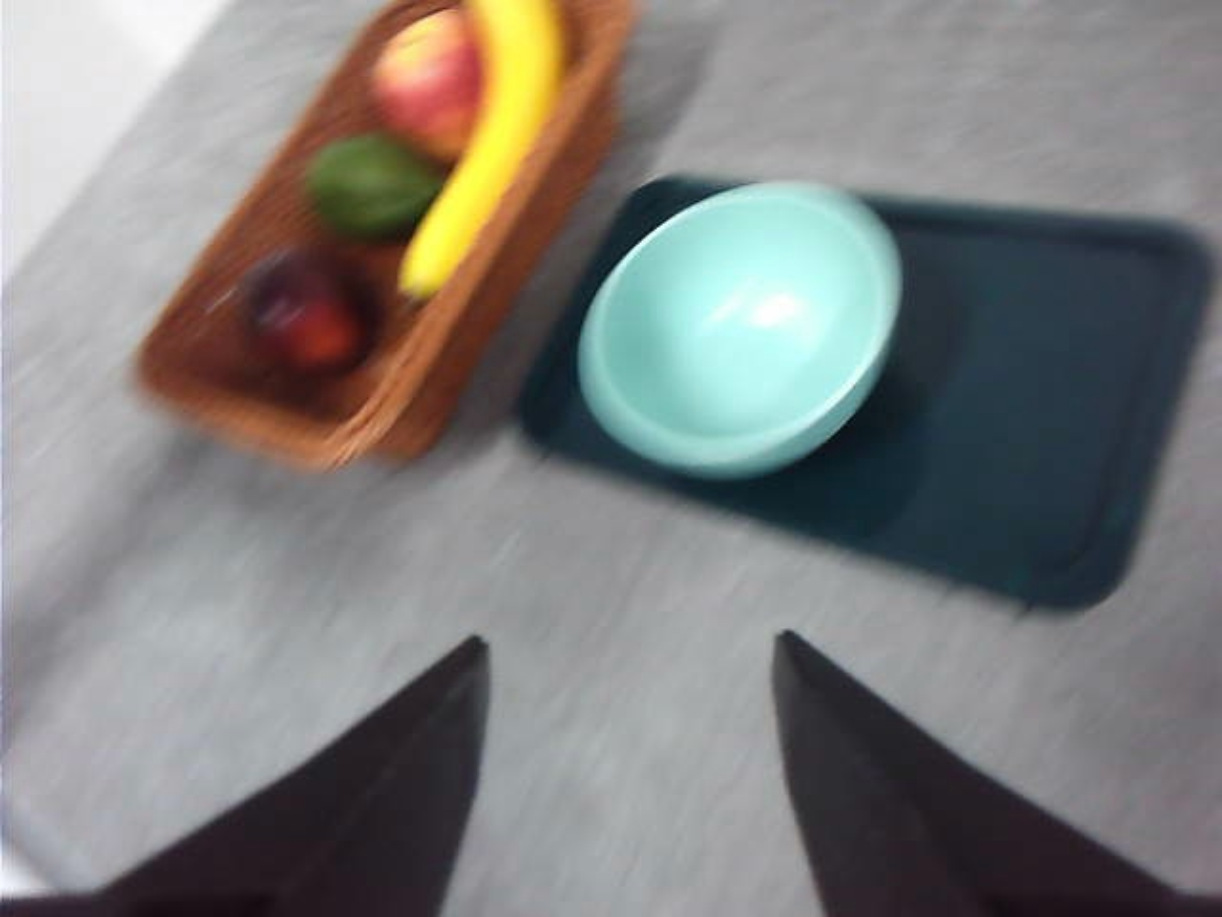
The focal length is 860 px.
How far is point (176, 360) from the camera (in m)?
0.47
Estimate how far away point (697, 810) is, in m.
0.31
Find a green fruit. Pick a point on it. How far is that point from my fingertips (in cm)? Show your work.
Where the fingertips would meet: pixel (633, 662), depth ≈ 12.3 cm
Green fruit: pixel (373, 182), depth ≈ 46.1 cm
Ahead = object depth - fingertip depth = 46.1 - 12.3 = 33.8 cm
Right of the fingertips ≈ -13.6 cm
Down from the fingertips ≈ -17.6 cm
Straight-line distance = √(ahead² + right² + down²) = √(33.8² + (-13.6)² + (-17.6)²) = 40.5 cm
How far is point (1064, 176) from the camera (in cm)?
37.0
